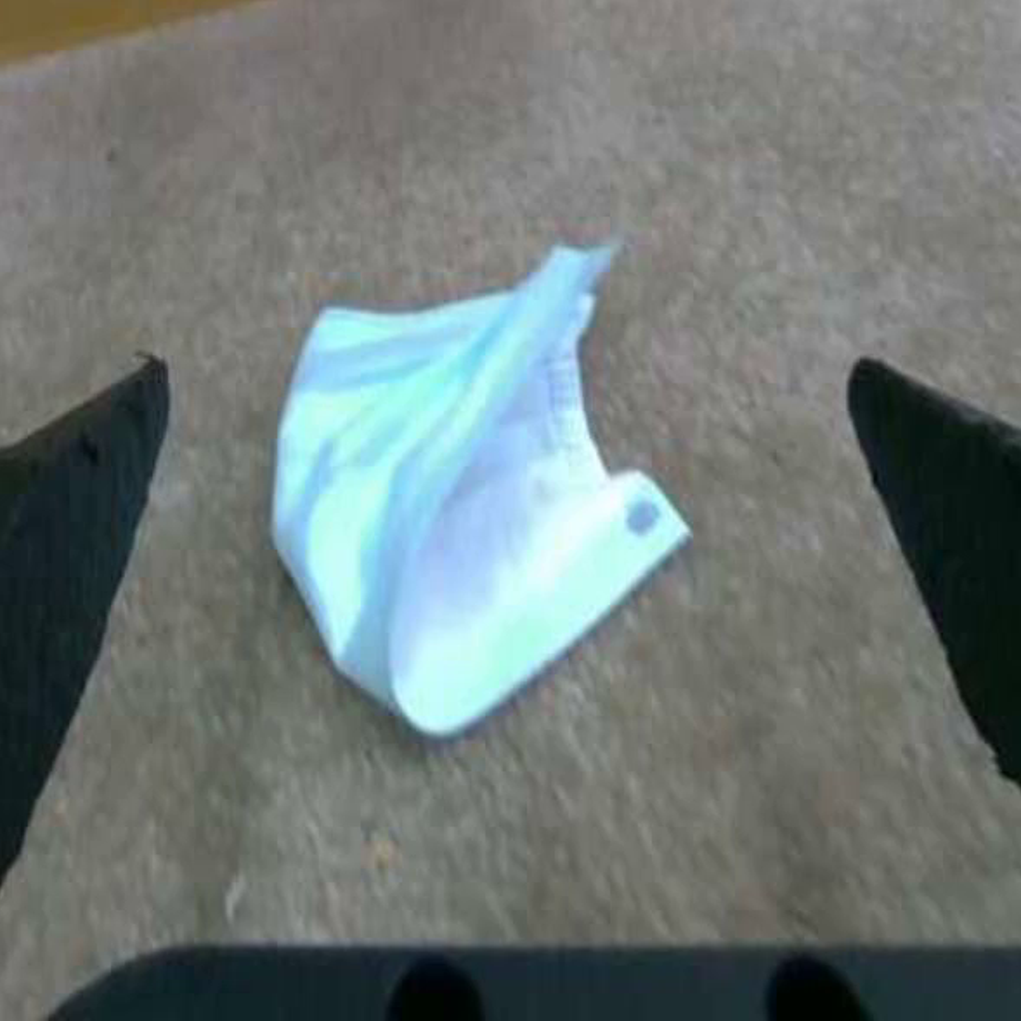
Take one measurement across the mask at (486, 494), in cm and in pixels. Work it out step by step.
True size ≈ 8.5 cm
Endpoints: (275, 549), (604, 464)
Size in pixels = √((604 − 275)² + (549 − 464)²) = 340 px
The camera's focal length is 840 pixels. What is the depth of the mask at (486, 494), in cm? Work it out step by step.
Depth = focal length × true size / size in pixels = 840 × 8.5 / 340 = 21.0 cm
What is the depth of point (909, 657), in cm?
17.3
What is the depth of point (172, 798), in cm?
18.1
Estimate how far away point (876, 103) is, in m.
0.324
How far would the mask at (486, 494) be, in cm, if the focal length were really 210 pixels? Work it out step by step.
Depth = focal length × true size / size in pixels = 210 × 8.5 / 340 = 5.2 cm
